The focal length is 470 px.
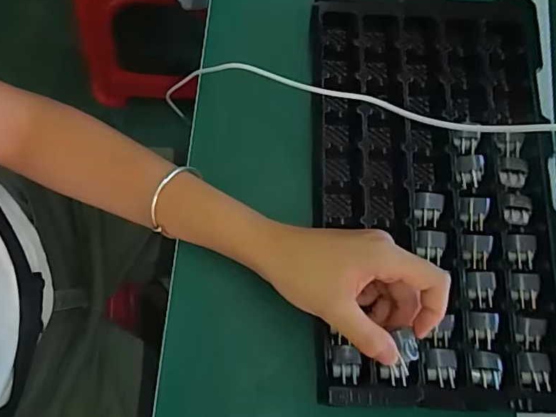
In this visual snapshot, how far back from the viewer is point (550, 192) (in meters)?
0.43

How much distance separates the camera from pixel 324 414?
389mm

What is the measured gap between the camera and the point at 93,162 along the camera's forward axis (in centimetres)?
35.5

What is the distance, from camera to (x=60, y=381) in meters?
0.49

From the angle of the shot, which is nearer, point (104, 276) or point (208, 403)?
point (208, 403)

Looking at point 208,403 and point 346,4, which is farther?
point 346,4

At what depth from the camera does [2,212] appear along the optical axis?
40.7 cm

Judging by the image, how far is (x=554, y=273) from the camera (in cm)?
41.6

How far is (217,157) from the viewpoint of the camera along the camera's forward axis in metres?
0.42

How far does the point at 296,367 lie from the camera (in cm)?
38.9

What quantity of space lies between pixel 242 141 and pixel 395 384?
235mm

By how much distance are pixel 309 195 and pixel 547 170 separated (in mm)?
201

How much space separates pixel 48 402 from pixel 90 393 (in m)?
0.04

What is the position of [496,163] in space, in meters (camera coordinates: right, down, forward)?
(0.186, -0.039, 0.435)

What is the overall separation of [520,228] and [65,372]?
1.542 ft

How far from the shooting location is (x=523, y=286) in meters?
0.42

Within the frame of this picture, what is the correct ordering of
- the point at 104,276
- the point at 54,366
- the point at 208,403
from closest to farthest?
the point at 208,403 < the point at 54,366 < the point at 104,276

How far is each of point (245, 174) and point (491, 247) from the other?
214mm

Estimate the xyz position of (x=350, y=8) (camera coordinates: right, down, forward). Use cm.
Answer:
(6.4, -18.3, 43.7)

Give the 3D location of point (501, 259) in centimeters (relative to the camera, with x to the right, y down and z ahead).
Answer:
(18.0, 4.1, 41.2)

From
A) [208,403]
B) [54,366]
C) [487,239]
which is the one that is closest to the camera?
[208,403]
